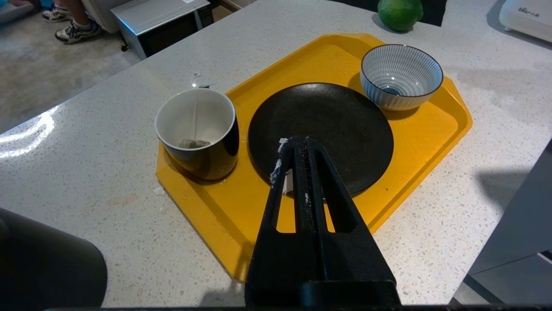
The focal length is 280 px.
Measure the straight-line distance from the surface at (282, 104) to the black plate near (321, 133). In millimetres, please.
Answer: 77
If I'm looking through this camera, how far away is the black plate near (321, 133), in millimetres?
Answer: 417
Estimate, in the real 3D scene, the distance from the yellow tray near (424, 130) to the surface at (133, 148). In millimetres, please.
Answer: 441
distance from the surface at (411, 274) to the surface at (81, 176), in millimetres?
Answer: 449
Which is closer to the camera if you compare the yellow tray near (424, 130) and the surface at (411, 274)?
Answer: surface at (411, 274)
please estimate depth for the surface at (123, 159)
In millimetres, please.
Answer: 406
